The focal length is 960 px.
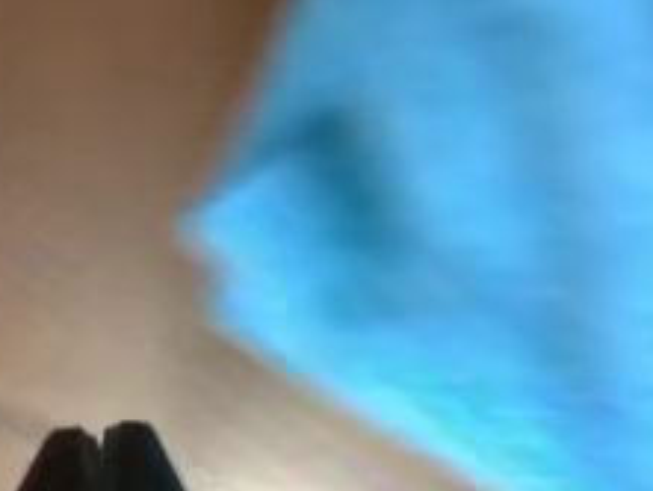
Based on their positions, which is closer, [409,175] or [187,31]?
[409,175]

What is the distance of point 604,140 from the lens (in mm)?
209

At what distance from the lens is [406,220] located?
21.9 centimetres

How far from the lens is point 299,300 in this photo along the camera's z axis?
8.74 inches

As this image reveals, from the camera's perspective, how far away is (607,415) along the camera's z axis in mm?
220

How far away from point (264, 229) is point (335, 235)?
1.5 cm

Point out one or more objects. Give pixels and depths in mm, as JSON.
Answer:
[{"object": "cloth", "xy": [630, 116], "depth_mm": 207}]

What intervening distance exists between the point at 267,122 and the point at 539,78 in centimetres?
5.9

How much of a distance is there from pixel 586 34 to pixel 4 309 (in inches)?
7.04

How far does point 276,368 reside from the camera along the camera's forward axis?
261 mm

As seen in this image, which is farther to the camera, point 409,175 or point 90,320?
point 90,320

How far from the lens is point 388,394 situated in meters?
0.23

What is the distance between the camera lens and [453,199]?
0.22 meters

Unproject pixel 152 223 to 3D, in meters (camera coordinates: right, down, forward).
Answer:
(-0.049, -0.006, 0.270)

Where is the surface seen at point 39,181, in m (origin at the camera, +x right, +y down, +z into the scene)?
(-0.086, -0.019, 0.280)

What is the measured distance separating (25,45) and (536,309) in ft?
0.54

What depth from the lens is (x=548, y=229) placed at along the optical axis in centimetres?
21.4
